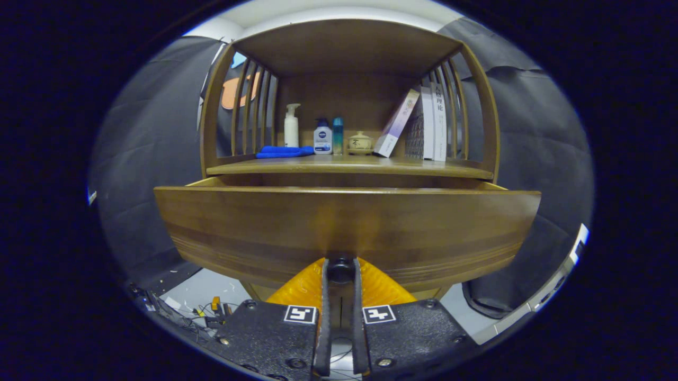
Q: closest to cam between the spot at pixel (208,172) and the spot at pixel (237,96)?
A: The spot at pixel (208,172) sits closer.
Q: If I'm looking through this camera, how far away is the spot at pixel (226,253)? I need it in millimetres. Roughly is fine.
A: I'd estimate 148 mm.
Q: Looking at this photo, what's the depth of the spot at pixel (290,263)? I need it in millimetres. Roughly is fine.
A: 146 mm.
Q: What depth would a depth sensor at the camera report for the spot at pixel (224,145)? I need it in millimetres. Roughly is fine.
A: I'd say 822 mm.
Q: Please tell me whether the spot at pixel (321,220) or the spot at pixel (210,134) is farther from the camera.
A: Probably the spot at pixel (210,134).
Q: How much is the distance from the spot at pixel (226,253) to the spot at pixel (210,134)? I need it in millimetres. Roughly is fine.
A: Roughly 266 mm in a straight line.
Q: Q: distance between the spot at pixel (321,220) and the spot at pixel (237,96)? I need it in millimetres. Roughly is fine.
A: Just about 433 mm.
